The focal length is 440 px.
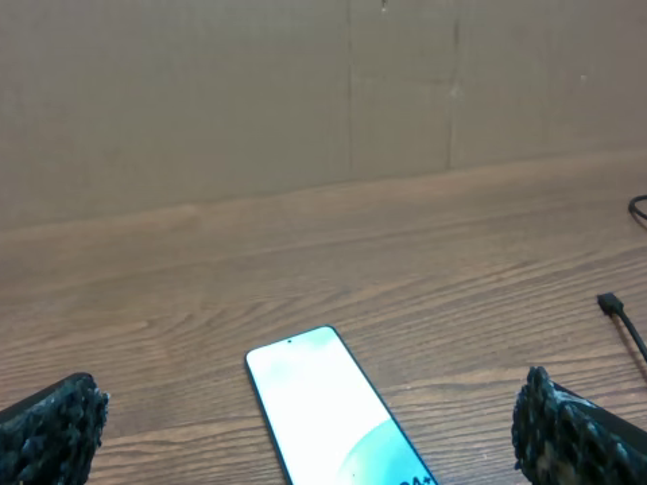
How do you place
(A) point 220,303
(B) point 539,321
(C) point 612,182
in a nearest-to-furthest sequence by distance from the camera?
(B) point 539,321 < (A) point 220,303 < (C) point 612,182

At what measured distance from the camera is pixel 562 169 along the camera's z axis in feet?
2.069

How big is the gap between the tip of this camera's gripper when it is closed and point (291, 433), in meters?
0.198

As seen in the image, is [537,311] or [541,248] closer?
[537,311]

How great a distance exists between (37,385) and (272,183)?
0.382 m

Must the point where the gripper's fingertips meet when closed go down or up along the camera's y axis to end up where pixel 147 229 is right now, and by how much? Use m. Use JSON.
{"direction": "up", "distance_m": 0.050}

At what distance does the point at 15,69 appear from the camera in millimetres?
502

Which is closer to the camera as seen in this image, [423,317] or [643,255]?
[423,317]

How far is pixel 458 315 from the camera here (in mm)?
372

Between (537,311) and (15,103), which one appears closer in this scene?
(537,311)

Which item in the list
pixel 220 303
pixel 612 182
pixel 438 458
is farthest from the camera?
pixel 612 182

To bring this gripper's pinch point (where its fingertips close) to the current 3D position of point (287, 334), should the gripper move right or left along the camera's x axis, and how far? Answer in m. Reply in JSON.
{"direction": "left", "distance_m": 0.027}

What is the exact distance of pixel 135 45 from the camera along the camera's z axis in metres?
0.514

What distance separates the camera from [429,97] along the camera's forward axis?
0.607 meters

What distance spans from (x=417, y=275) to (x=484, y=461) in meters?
0.195

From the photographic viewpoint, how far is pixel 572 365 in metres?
0.316

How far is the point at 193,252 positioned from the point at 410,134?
1.131ft

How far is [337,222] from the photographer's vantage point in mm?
531

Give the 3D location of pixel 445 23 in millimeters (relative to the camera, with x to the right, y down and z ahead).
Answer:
(158, -283, 567)

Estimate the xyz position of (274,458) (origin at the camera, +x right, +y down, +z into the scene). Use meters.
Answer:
(-0.030, 0.133, 0.267)

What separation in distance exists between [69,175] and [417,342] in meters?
0.493

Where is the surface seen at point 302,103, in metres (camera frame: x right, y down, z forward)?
(-0.028, -0.185, 0.580)

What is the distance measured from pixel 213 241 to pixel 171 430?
257 millimetres

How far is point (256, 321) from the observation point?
38.2 cm

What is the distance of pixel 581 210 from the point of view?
518 millimetres

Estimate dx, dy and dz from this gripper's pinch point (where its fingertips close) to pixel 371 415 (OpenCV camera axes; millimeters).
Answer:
(33, 77, 185)

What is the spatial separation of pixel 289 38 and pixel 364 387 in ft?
1.420
